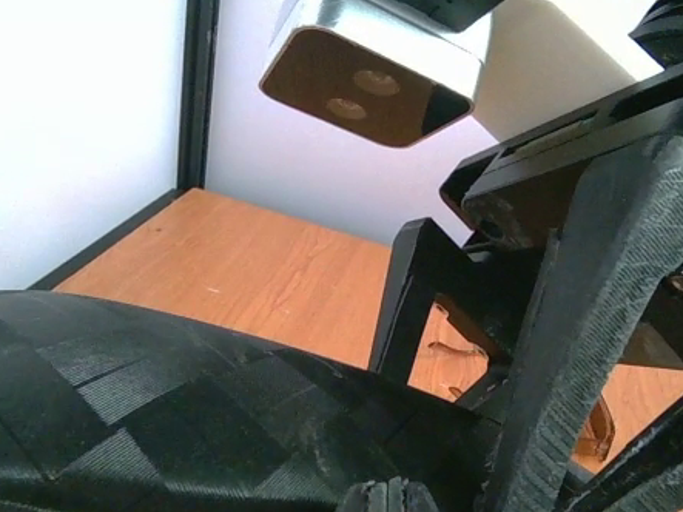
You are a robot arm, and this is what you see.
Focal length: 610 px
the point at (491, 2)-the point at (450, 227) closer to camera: the point at (491, 2)
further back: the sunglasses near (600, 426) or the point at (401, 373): the sunglasses near (600, 426)
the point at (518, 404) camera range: 0.100 meters
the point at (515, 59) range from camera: 0.137 meters
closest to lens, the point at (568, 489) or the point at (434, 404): the point at (568, 489)
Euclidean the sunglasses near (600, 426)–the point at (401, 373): 0.439 meters
